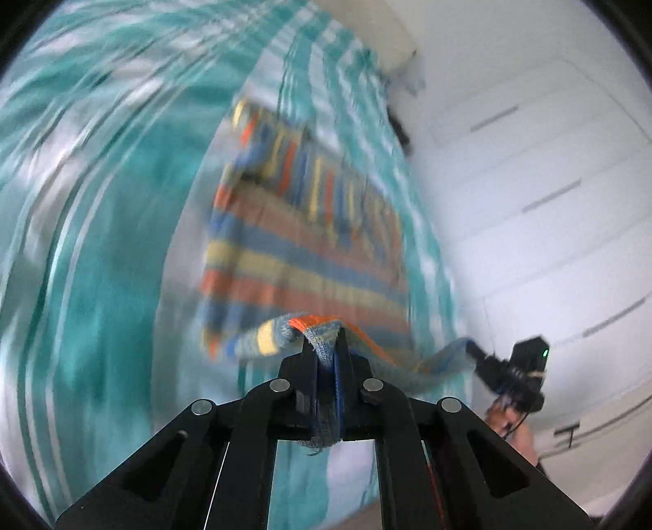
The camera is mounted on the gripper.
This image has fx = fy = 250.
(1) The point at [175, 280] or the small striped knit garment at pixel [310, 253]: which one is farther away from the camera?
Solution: The small striped knit garment at pixel [310, 253]
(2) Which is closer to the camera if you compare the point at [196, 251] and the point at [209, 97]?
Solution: The point at [196, 251]
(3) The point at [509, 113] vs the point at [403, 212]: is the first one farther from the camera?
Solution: Yes
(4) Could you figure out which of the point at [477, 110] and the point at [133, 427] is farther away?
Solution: The point at [477, 110]
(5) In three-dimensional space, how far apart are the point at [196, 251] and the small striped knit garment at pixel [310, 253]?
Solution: 14.7 cm
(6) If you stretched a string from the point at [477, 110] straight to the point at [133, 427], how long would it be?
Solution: 227.9 cm
